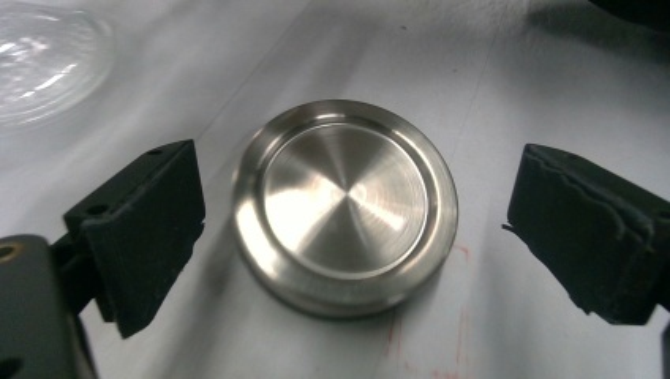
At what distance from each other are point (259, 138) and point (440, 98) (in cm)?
8.8

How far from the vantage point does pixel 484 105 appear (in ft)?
0.525

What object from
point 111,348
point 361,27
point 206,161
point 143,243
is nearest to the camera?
point 143,243

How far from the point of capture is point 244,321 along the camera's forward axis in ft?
0.349

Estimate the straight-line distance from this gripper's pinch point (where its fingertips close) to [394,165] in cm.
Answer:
1.9

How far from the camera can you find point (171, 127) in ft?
0.435

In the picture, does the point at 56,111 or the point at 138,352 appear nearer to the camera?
the point at 138,352

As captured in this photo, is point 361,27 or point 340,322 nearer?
point 340,322

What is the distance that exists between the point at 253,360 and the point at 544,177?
93mm

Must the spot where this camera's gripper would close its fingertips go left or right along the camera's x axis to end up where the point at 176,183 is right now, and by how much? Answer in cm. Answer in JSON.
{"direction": "left", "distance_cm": 4.1}

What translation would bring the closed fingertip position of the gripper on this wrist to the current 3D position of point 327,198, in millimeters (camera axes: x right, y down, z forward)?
(-7, 7, 4)

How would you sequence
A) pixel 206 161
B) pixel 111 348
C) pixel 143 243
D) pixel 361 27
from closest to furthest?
pixel 143 243, pixel 111 348, pixel 206 161, pixel 361 27

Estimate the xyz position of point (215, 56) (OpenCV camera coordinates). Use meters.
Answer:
(-0.053, -0.059, 0.151)

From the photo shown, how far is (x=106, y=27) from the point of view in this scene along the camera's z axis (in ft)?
0.492

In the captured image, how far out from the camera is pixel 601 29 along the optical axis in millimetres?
200

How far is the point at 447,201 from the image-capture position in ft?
0.378

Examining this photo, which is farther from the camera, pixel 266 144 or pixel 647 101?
pixel 647 101

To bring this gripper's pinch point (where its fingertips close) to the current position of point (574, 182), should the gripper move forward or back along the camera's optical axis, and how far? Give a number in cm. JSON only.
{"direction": "back", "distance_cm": 3.5}

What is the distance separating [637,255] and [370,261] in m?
0.062

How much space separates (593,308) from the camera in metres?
0.070

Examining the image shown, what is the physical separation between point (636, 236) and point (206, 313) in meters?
0.108

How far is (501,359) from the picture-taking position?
0.111 meters

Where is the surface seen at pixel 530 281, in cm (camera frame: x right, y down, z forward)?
(7.1, 3.4, 12.4)

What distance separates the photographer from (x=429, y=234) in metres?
0.110

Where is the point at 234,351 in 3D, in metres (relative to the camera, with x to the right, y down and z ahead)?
(-0.030, 0.048, 0.102)

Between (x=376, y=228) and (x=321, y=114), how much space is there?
45 millimetres
